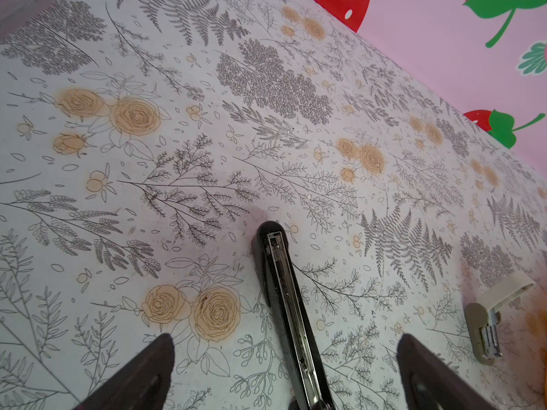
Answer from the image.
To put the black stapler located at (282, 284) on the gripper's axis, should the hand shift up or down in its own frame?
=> It's down.
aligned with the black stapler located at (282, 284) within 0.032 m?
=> No
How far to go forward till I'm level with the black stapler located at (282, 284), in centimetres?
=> About 8.2 cm along the axis.
